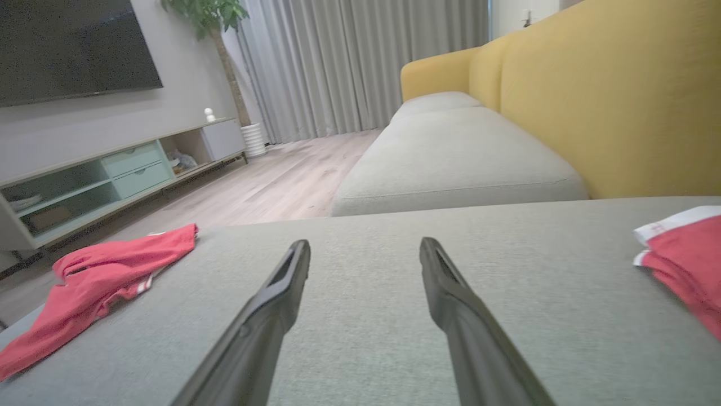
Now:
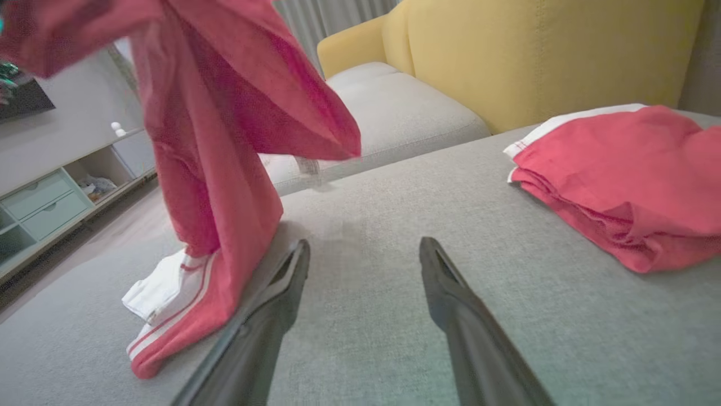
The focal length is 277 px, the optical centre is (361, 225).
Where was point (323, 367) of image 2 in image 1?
out of view
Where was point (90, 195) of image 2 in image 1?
[174, 168]
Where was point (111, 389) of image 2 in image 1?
hidden
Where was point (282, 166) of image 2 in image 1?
[360, 183]
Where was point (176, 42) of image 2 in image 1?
moved
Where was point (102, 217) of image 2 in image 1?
[178, 189]
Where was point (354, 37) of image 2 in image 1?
[440, 65]
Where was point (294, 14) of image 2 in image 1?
[385, 36]
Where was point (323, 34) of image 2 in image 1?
[409, 57]
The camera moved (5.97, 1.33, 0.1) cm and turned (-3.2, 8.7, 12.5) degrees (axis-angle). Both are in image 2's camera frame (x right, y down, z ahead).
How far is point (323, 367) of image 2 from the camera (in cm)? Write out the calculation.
In image 1: out of view, so can't triangulate
Depth by eye ≈ 17.0 cm
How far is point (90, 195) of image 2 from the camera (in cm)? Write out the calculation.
In image 1: (174, 168)
Lens distortion: too large to triangulate
Depth by eye ≈ 205.1 cm
